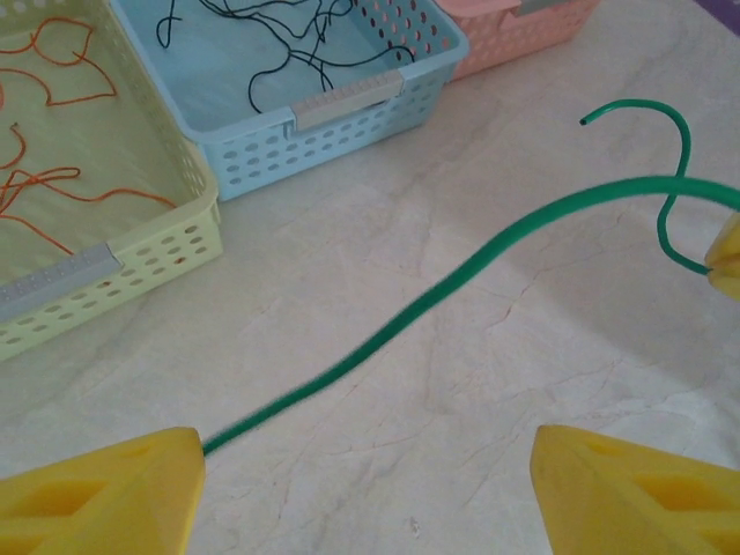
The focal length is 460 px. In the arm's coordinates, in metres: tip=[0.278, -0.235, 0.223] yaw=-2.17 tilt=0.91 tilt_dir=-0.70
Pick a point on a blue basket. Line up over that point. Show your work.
Blue basket: pixel (347, 116)
Where the gripper would land: (322, 481)
Error right in the picture ~ 0.007 m
Error up in the picture ~ 0.230 m
Picture right, in the arm's axes = (cos(yaw), sin(yaw)) = (cos(-2.17), sin(-2.17)) = (-0.564, -0.826)
Picture up, in the arm's axes = (-sin(yaw), cos(yaw)) = (0.826, -0.564)
Move = error right * picture right + error up * picture up = 0.007 * (-0.564, -0.826) + 0.230 * (0.826, -0.564) = (0.186, -0.136) m
Target = tip + move = (0.278, -0.235) + (0.186, -0.136) = (0.464, -0.371) m
Distance to move = sqrt(0.186**2 + (-0.136)**2) = 0.230 m
Lined up already (within 0.02 m)? 0.230 >= 0.02, so no
